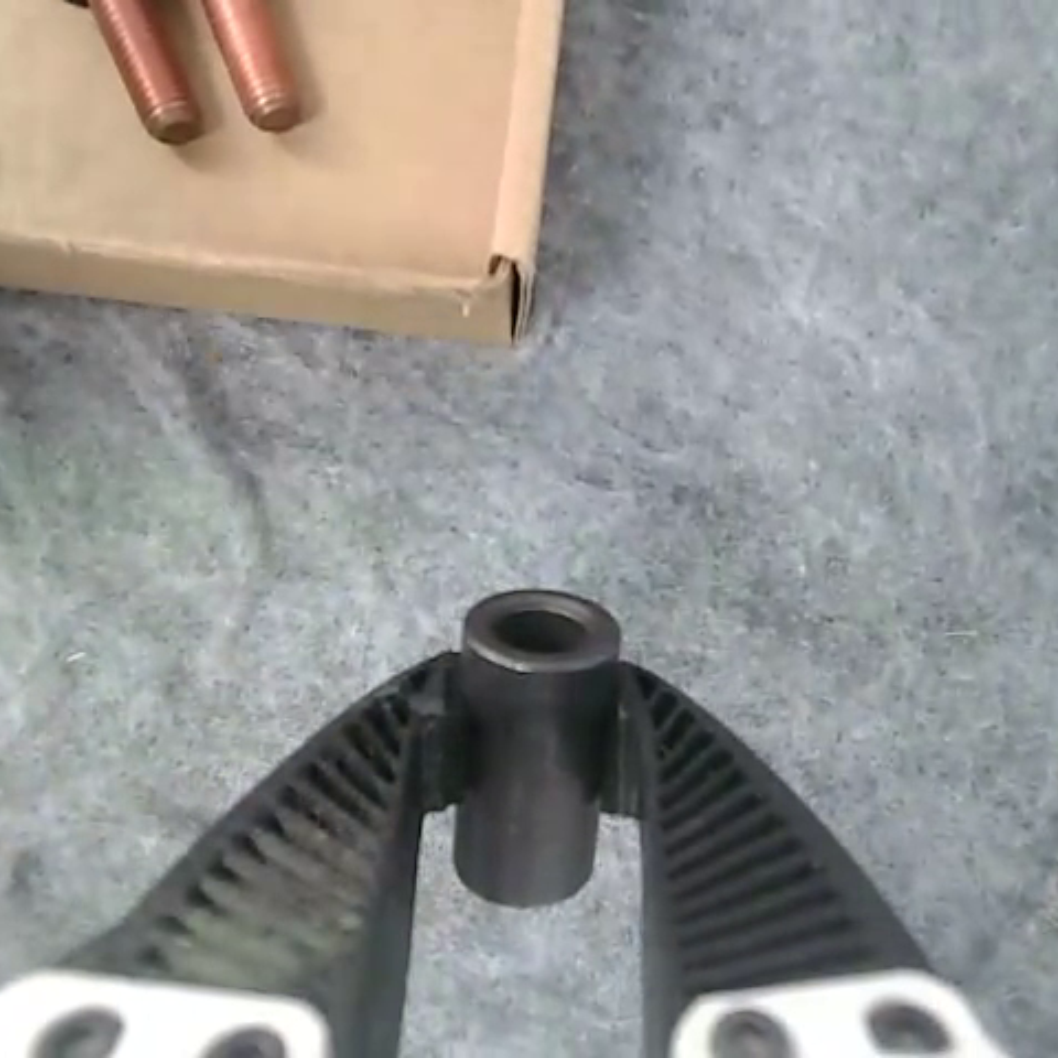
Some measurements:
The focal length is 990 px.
how long is the black cylindrical sleeve located at (534,772) actually, not in the image
Measure in millimeters. Just the number.
40
From where this photo was taken, how far away is the black cylindrical sleeve located at (534,772)? Measure in millimeters. Just the number.
120
Determine whether the black cylindrical sleeve located at (534,772) is narrower than 30 mm. (Y/N)
Y.
